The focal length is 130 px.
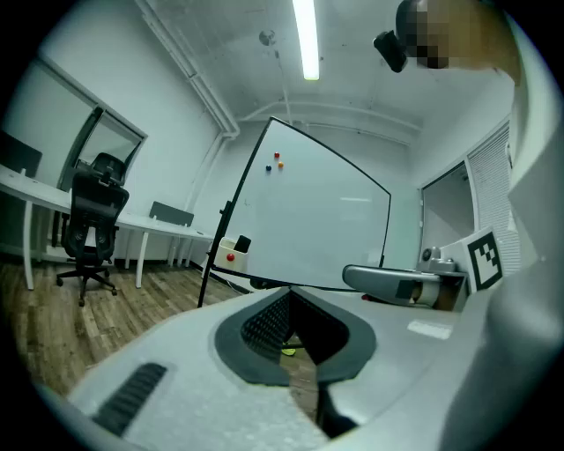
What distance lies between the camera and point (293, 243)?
0.701 meters

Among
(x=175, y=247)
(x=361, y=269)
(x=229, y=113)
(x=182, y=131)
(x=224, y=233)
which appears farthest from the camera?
(x=175, y=247)

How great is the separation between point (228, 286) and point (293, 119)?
11.308 feet

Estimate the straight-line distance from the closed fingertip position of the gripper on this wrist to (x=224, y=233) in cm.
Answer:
56.1

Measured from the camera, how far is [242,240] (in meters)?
0.540

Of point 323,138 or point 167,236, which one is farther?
point 323,138

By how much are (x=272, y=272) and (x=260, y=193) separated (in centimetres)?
41.1

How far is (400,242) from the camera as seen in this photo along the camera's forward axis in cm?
168.9

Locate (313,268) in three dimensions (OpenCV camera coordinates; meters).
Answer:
(0.169, 0.257, 0.739)

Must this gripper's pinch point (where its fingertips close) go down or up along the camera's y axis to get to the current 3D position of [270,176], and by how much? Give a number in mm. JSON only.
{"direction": "up", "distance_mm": 302}

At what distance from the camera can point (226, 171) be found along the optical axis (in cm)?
249.2

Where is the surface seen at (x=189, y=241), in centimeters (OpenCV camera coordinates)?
(-194.0, 36.9, 239.4)

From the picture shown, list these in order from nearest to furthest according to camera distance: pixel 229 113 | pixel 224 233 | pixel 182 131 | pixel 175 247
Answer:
pixel 224 233
pixel 182 131
pixel 229 113
pixel 175 247

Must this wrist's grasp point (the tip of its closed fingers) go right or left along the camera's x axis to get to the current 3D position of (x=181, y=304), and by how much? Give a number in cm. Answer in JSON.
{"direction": "left", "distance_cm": 122.8}

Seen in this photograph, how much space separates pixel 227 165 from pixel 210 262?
8.374 feet

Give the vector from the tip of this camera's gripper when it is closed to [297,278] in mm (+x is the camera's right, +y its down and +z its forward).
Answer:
(66, 252, 595)

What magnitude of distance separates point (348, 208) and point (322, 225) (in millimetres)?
245

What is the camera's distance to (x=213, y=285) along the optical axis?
6.610 ft

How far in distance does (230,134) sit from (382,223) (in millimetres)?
3021

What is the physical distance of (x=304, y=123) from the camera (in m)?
2.233

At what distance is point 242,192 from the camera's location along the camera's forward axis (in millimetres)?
625

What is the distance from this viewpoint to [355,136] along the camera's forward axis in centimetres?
211.6

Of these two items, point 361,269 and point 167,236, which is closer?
point 361,269

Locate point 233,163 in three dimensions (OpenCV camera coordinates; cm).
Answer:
(-102.8, -124.4, 249.3)

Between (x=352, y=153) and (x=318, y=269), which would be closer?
(x=318, y=269)

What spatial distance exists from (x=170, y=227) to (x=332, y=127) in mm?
3239

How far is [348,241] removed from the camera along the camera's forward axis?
32.72 inches
